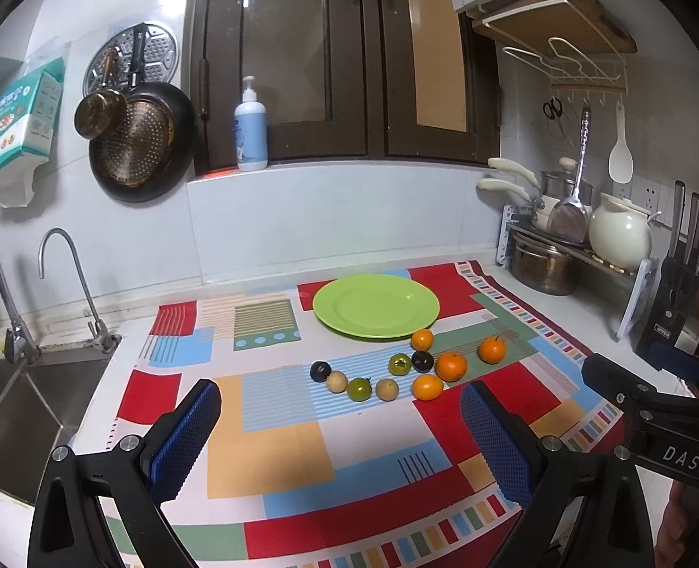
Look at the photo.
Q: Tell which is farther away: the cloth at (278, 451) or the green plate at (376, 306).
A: the green plate
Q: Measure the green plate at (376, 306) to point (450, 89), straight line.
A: 0.581 metres
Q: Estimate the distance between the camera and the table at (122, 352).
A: 0.389 metres
